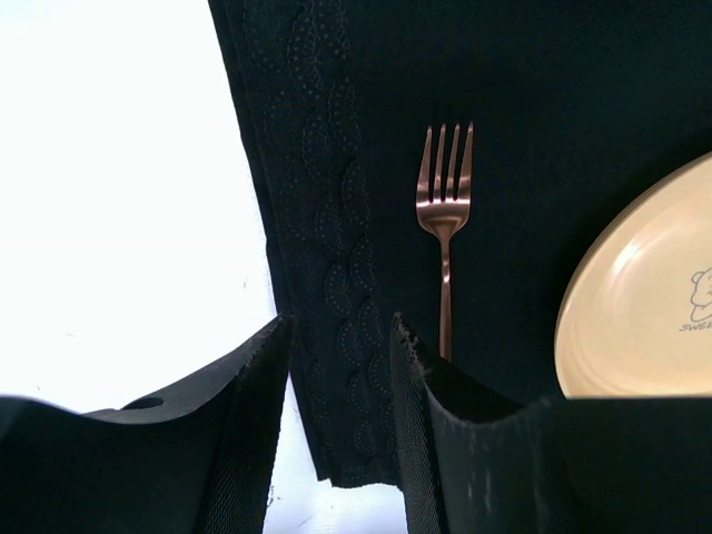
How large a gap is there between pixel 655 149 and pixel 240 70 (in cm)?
19.2

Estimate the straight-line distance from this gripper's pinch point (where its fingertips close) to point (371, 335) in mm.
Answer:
109

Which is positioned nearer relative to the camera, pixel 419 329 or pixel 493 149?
pixel 493 149

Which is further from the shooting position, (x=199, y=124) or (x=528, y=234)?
(x=528, y=234)

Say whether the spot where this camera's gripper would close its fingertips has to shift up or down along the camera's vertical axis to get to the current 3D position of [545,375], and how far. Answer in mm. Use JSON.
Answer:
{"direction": "down", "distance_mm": 49}

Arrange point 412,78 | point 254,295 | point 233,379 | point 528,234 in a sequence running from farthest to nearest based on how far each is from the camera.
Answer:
point 254,295 → point 528,234 → point 412,78 → point 233,379

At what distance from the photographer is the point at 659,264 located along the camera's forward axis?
0.23 m

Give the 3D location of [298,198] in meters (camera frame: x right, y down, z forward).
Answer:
(-0.028, -0.035, 0.214)

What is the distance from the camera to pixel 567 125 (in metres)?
0.20

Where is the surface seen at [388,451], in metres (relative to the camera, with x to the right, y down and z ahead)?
(0.023, 0.126, 0.306)

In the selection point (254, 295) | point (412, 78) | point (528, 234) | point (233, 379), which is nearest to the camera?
point (233, 379)

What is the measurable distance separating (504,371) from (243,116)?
0.21m

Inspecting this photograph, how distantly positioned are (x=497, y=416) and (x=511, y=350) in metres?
0.21

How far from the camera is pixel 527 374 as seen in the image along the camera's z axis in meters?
0.27

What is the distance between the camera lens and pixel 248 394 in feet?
0.29

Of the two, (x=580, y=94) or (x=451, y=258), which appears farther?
(x=451, y=258)

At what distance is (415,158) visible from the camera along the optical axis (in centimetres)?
20.5

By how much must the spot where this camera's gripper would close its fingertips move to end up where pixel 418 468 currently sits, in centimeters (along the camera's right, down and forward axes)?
(1.6, 1.6, -7.7)

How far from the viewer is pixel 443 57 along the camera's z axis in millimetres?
183

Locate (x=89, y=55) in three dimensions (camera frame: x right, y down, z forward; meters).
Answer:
(-0.116, -0.094, 0.188)

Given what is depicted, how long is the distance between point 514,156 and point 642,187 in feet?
0.22

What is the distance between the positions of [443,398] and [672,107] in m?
0.19

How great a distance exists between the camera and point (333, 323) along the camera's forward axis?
251mm

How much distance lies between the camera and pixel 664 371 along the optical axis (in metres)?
0.27

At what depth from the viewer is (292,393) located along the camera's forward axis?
11.28 inches

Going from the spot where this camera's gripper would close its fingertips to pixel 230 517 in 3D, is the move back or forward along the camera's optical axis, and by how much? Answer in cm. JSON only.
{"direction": "back", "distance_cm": 7.1}

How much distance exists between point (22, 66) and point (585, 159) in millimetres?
258
